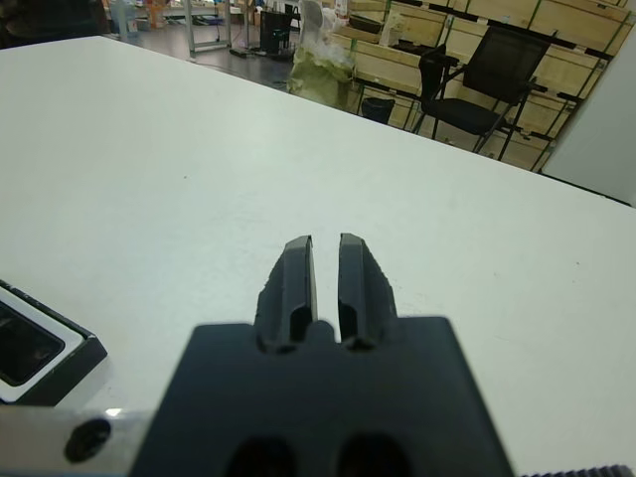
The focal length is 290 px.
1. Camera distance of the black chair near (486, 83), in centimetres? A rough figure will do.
214cm
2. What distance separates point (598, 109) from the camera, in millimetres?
1956mm
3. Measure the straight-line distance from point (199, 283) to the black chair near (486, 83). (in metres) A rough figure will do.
2.62m
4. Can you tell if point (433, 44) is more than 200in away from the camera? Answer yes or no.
no
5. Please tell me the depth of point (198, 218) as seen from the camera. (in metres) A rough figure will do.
0.28m
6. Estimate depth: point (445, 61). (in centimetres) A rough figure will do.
208cm
